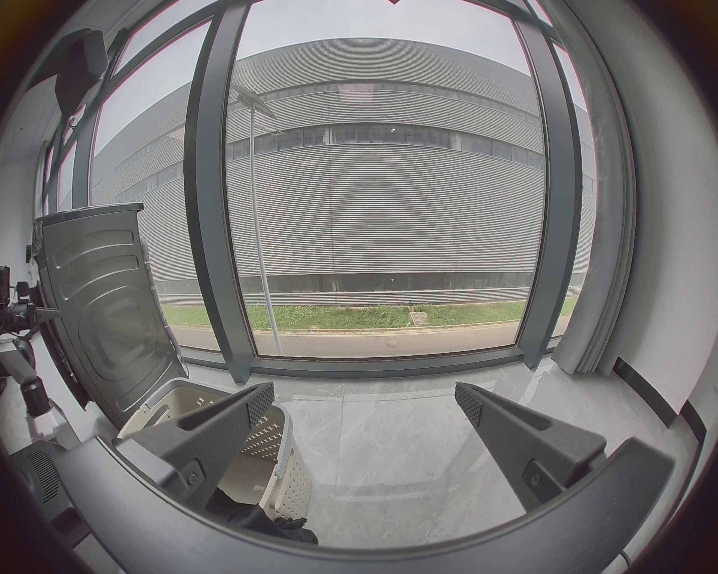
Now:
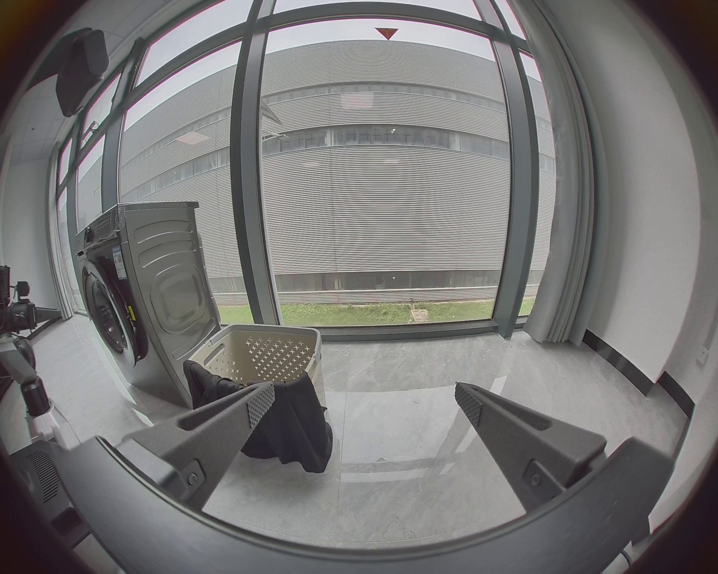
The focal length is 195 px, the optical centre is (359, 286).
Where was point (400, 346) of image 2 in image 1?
[408, 385]
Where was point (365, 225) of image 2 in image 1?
[366, 228]
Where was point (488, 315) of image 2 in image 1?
[512, 340]
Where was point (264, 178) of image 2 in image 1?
[233, 167]
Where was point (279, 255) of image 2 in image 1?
[251, 268]
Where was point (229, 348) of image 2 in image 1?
[176, 408]
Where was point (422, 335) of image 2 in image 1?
[435, 369]
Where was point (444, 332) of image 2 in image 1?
[462, 364]
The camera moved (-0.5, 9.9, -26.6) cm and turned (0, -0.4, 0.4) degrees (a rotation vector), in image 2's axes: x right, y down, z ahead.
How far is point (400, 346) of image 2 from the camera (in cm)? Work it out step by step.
In image 1: (408, 385)
Lens distortion: too large to triangulate
Estimated depth ≈ 105.5 cm
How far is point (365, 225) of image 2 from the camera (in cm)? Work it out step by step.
In image 1: (366, 228)
Lens distortion: small
With the camera's turn undone = (366, 228) rotated by (0, 0.4, -0.4) degrees = (367, 228)
Parallax in y = 228 − 225 = 3 px, too small to triangulate
Estimated depth ≈ 97.3 cm
